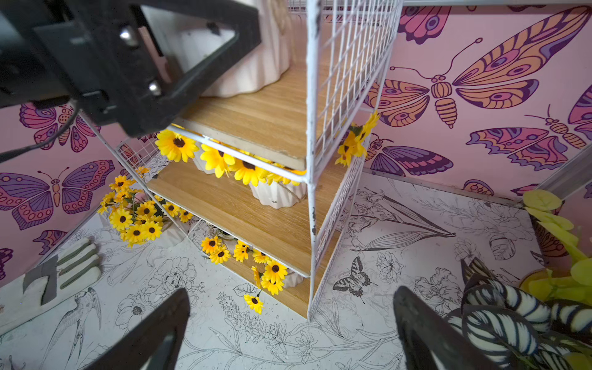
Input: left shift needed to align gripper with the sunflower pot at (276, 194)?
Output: yes
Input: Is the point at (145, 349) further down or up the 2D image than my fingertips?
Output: down
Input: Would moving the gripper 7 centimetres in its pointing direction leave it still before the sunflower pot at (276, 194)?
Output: yes
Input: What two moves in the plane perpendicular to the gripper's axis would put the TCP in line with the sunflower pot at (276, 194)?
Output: left by 1.9 centimetres, down by 3.7 centimetres
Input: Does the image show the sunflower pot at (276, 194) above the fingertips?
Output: yes
